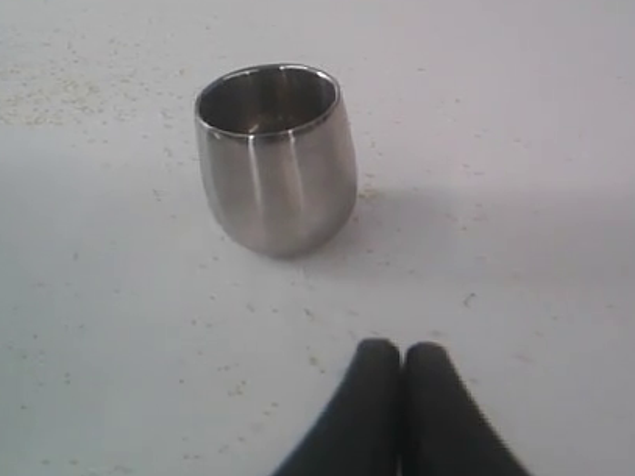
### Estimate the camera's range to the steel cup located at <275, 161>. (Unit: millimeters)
352

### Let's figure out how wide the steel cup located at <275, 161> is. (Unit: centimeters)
7.4

